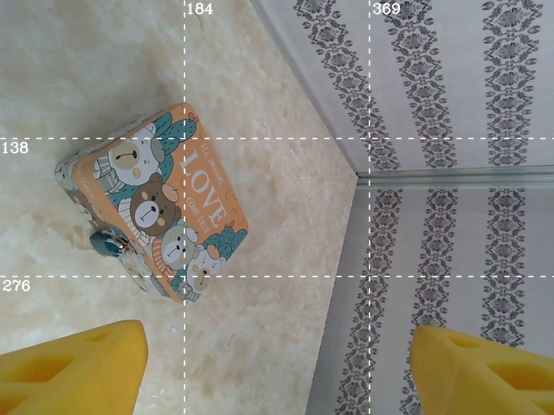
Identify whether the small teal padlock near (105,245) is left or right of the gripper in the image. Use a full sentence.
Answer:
The small teal padlock near (105,245) is positioned to the gripper's left.
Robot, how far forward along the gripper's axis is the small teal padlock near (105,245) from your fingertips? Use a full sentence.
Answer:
Depth-wise, along the approach, the small teal padlock near (105,245) lies in front of the fingers by 20.8 cm.
